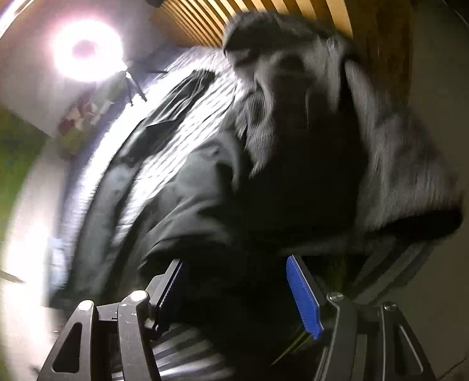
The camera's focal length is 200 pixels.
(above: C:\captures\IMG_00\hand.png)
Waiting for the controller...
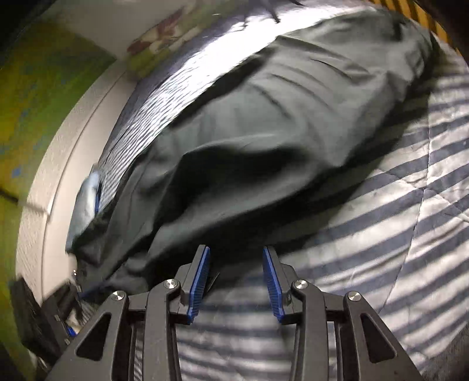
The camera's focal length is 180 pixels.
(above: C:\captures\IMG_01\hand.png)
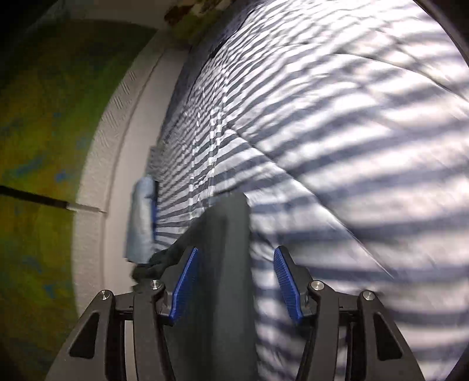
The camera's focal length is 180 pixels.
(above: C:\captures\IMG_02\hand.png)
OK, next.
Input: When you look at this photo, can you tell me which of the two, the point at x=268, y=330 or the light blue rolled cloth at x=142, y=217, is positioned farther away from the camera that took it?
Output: The light blue rolled cloth at x=142, y=217.
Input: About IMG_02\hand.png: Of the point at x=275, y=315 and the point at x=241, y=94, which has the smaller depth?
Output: The point at x=275, y=315.
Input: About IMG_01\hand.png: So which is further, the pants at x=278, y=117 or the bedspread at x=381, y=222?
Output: The pants.
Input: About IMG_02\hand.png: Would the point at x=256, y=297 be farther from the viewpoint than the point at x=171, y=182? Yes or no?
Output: No.
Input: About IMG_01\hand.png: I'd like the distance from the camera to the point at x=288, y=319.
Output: Approximately 6.5 centimetres.
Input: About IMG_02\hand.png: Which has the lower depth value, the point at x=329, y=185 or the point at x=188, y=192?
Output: The point at x=329, y=185.
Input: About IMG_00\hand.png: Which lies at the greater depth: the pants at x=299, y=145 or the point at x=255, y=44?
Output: The point at x=255, y=44.
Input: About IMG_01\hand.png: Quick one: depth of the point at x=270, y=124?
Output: Approximately 15.1 centimetres.
